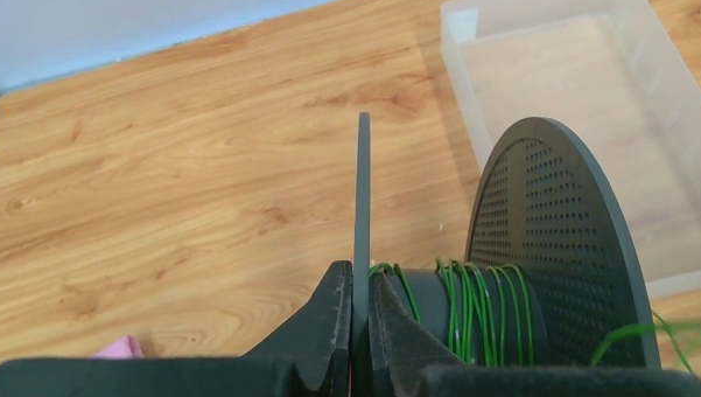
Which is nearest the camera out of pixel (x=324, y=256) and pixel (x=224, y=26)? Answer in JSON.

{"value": "pixel (x=324, y=256)"}

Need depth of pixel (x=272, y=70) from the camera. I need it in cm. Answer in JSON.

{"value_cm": 53.3}

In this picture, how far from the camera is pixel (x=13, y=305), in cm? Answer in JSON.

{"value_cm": 45.1}

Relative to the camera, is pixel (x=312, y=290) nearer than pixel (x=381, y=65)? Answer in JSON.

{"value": true}

